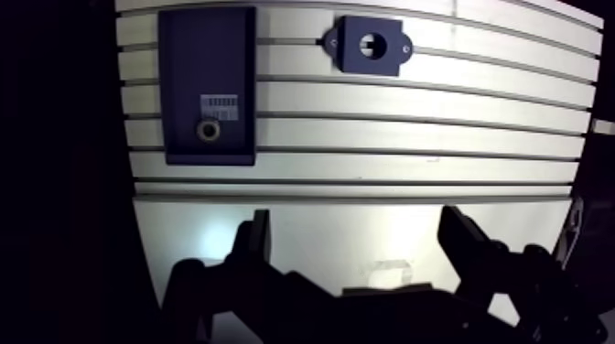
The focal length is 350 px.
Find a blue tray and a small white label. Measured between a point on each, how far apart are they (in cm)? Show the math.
Blue tray: at (206, 56), depth ≈ 42.9 cm
Small white label: at (221, 103), depth ≈ 45.6 cm
Offset across the image ≈ 6.2 cm
Depth offset = 45.6 - 42.9 = 2.7 cm
Distance = √(offset across the image² + depth offset²) = √(6.2² + 2.7²) = 6.8 cm
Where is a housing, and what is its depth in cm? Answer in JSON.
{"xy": [393, 48], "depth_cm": 41.3}
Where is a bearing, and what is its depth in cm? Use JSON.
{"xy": [210, 129], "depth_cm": 46.8}
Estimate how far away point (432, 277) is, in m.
0.585
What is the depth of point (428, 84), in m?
0.463
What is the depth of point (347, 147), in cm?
49.9
